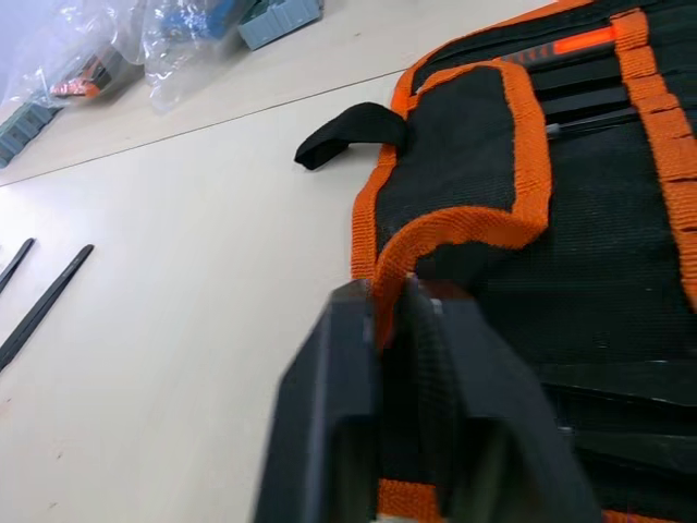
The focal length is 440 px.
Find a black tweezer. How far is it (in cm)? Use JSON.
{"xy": [20, 335], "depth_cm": 20.6}
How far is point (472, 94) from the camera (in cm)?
16.2
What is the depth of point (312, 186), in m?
0.182
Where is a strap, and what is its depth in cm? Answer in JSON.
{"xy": [368, 122], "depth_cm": 17.1}
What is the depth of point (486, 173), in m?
0.130
